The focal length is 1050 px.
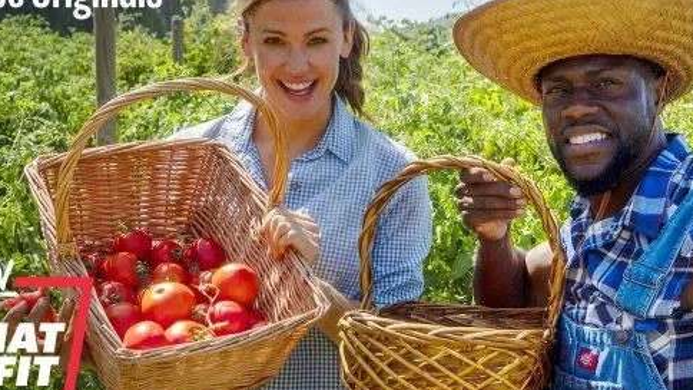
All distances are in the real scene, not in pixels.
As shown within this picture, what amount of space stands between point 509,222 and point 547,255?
13cm

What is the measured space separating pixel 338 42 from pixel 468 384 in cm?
79

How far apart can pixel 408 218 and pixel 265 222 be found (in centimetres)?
29

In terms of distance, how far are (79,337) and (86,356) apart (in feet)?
0.37

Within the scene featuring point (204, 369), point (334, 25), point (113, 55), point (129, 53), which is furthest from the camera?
point (129, 53)

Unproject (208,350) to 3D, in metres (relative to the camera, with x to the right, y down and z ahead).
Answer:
(-0.22, 0.25, 1.68)

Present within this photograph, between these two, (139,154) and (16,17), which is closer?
(139,154)

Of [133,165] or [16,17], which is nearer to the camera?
[133,165]

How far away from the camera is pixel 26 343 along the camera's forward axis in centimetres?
188

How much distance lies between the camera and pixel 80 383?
3364mm

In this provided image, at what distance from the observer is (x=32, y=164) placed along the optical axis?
220 centimetres

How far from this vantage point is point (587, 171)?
5.19 feet

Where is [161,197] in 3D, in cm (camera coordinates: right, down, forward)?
(-42, 0, 237)

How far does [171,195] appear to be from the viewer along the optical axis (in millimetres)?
2387

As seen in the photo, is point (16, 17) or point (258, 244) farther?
point (16, 17)

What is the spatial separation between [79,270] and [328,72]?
1.98 feet

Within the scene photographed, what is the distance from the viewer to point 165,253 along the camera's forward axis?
2.21 metres

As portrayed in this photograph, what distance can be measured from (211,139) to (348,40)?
37 cm

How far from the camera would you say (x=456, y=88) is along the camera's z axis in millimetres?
4294

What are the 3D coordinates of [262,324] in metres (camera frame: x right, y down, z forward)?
(-0.15, 0.23, 1.84)

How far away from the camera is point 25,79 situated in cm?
732

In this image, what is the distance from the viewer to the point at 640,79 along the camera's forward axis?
5.37 ft

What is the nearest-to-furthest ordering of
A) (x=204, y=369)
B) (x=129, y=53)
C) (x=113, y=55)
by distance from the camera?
(x=204, y=369) → (x=113, y=55) → (x=129, y=53)
